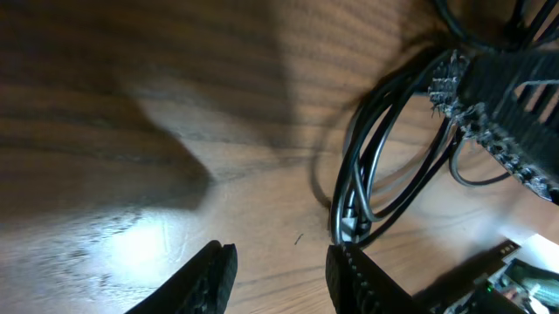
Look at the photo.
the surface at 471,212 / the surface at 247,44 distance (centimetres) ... 31.7
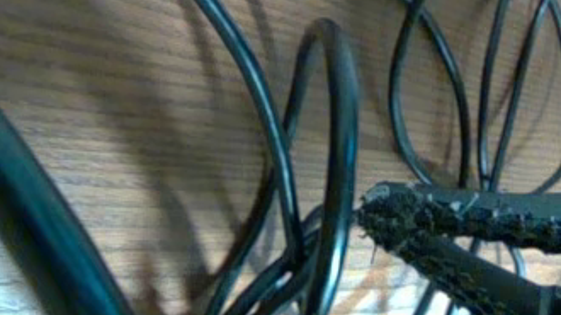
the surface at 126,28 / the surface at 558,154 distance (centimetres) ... 29.6
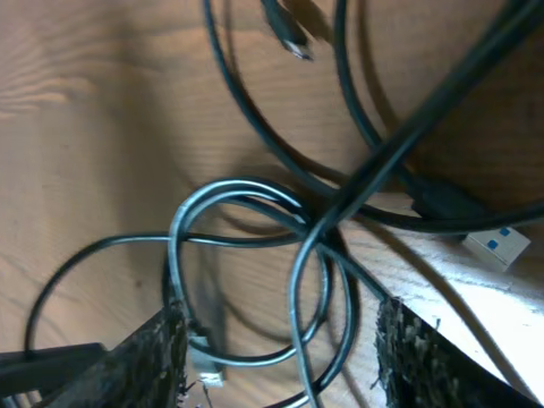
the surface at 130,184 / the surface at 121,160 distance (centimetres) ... 1.9
